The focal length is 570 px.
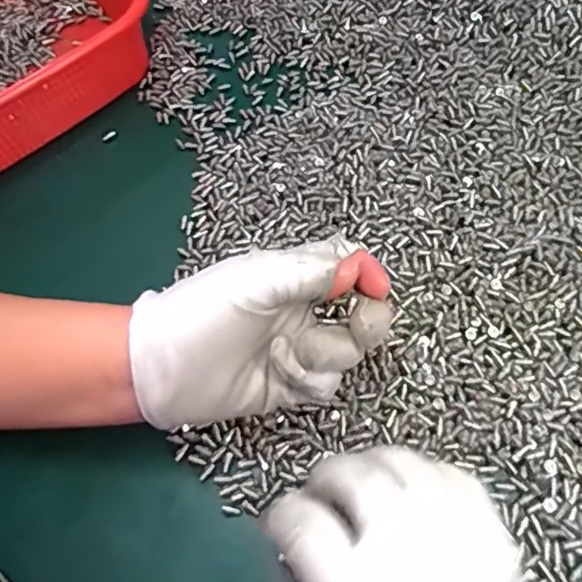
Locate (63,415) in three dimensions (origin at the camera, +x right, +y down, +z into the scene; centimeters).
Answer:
(-10.2, 5.3, 28.5)

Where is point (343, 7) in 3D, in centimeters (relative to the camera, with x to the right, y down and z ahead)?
(4.4, -23.2, 43.1)

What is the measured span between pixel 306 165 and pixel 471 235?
0.393 feet

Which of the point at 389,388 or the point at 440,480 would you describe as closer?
the point at 440,480

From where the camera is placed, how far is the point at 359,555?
22.4cm

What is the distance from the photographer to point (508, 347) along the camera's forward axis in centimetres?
32.8

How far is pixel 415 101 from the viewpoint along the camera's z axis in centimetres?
40.1

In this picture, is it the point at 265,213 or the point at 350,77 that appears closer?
the point at 265,213

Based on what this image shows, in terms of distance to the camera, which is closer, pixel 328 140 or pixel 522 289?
pixel 522 289

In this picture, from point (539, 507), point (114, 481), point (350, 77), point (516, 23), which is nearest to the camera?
point (539, 507)

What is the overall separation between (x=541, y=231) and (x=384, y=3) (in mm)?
223

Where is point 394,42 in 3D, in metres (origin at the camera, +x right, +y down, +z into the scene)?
(0.082, -0.196, 0.415)

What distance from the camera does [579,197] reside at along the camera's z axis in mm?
354

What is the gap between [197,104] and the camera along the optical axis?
1.408 ft

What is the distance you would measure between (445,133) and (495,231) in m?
0.09

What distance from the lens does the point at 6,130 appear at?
1.262 ft

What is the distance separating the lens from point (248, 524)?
1.032 ft

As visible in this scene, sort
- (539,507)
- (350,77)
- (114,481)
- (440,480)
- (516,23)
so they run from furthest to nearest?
(350,77) > (516,23) > (114,481) > (539,507) > (440,480)

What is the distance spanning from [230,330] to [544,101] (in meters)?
0.28

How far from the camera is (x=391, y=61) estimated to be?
1.364 ft

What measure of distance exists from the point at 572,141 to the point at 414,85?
119 mm

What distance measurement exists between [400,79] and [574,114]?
0.418ft

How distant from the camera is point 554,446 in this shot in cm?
30.4
